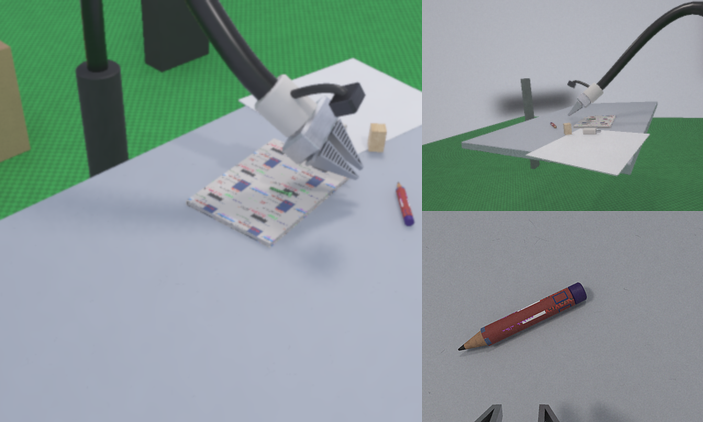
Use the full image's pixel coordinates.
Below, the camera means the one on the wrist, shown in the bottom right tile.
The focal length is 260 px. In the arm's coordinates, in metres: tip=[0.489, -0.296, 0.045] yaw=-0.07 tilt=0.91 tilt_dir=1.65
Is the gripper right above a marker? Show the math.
Marker: at (527, 317)
Going straight down, the gripper lands at: (542, 420)
Offset right in the image ≈ -0.009 m
Offset up in the image ≈ 0.068 m
Image right, in the arm's axes = (cos(yaw), sin(yaw)) = (cos(-0.07), sin(-0.07)) = (0.998, -0.070)
Image up, in the arm's axes = (-sin(yaw), cos(yaw)) = (0.070, 0.998)
Move = offset right · image right + offset up · image up = -0.009 · (0.998, -0.070) + 0.068 · (0.070, 0.998) = (-0.004, 0.068) m
Target = tip + move = (0.489, -0.296) + (-0.004, 0.068) = (0.485, -0.228) m
Length of the move = √((-0.004)² + 0.068²) = 0.068 m
Lined up (within 0.02 m)? 0.068 ≥ 0.02, so no
